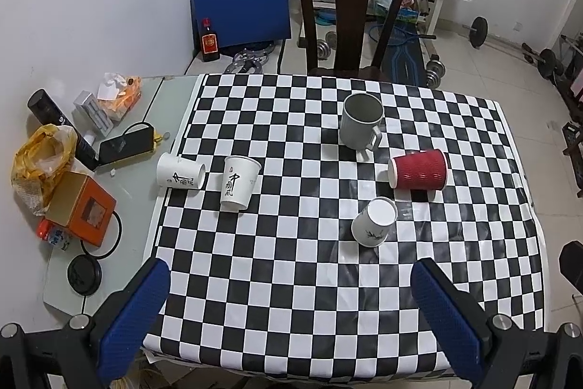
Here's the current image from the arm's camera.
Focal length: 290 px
The black phone would fall on which page of a book spread, right or left, if the image is printed as-is?
left
For an observer opposite the camera and looking at it, does the red ribbed cup located at 419,170 appear to the left of the white paper cup located at 240,182?
yes
Imagine looking back at the camera from the far side of the scene. Would the black phone be on your right or left compared to the white paper cup located at 240,182?
right
